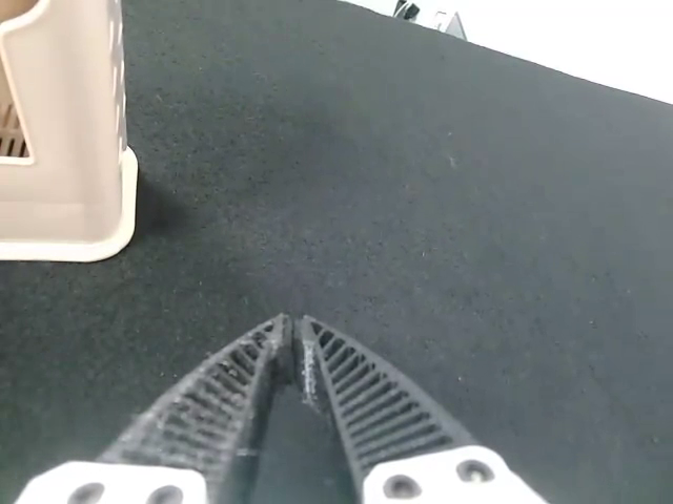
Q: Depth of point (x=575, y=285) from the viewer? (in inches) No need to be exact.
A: 11
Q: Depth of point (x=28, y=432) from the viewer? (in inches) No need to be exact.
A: 6
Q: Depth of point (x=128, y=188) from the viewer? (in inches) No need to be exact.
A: 9
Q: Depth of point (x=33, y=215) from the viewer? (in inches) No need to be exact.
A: 7
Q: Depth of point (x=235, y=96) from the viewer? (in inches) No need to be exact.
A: 11
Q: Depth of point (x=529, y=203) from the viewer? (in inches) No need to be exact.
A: 12
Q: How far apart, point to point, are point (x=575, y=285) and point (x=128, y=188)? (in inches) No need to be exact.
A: 9
